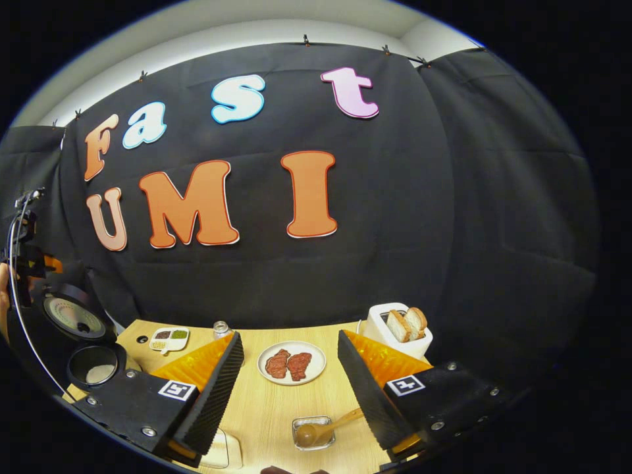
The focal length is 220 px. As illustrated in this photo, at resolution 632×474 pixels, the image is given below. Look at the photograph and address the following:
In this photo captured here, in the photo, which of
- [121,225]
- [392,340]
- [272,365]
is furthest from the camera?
[121,225]

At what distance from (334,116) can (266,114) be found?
0.222 metres

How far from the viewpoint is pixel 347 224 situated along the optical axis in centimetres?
68.1

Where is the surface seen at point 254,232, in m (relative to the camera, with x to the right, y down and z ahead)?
(-0.195, -0.018, 0.649)

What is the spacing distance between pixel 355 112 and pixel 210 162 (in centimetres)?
52.2

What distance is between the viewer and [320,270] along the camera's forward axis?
71.1cm

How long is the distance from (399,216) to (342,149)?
316 mm

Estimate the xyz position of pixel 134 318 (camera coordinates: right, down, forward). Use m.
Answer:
(-0.900, 0.475, 0.691)

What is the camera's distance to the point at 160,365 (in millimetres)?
425

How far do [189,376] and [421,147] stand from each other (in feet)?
2.823

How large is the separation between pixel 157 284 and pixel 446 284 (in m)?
1.194

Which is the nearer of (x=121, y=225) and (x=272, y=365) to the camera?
(x=272, y=365)

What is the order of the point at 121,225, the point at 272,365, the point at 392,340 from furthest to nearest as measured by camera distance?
the point at 121,225 > the point at 272,365 > the point at 392,340

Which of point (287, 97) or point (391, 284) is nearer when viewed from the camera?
point (287, 97)

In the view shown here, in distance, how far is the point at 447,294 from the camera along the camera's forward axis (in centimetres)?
72.5

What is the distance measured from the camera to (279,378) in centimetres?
45.2

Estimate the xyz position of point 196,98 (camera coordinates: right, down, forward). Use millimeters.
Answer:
(-392, -566, 495)

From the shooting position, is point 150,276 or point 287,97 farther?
point 150,276

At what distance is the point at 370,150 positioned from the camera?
629 millimetres

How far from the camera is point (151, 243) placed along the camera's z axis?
0.606 metres

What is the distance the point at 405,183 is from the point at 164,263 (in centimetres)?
93.7

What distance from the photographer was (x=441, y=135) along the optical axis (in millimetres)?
632

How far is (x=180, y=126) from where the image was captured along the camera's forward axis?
51.4cm
